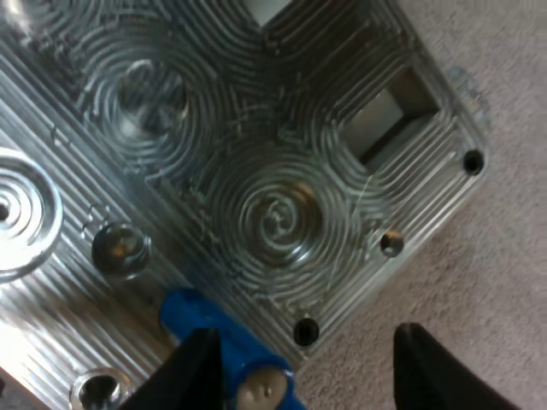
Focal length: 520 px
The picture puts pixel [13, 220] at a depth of 158 millimeters.
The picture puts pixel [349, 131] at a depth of 190 millimeters.
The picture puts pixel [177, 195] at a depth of 171 millimeters.
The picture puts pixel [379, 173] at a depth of 196 millimeters.
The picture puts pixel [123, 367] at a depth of 171 millimeters.
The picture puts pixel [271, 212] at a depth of 183 millimeters.
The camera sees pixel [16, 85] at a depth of 153 millimeters.
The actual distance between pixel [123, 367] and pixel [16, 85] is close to 93 millimeters.
